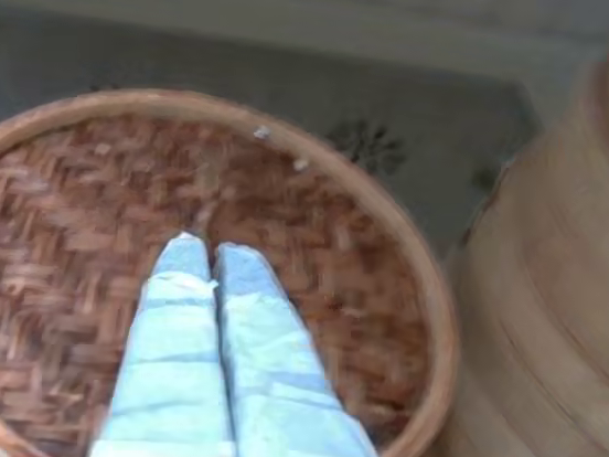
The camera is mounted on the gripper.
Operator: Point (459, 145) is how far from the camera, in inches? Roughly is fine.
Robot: 30 in, roughly.
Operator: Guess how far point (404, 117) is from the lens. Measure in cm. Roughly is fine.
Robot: 77 cm from the camera.
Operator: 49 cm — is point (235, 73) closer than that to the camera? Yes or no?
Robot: No.
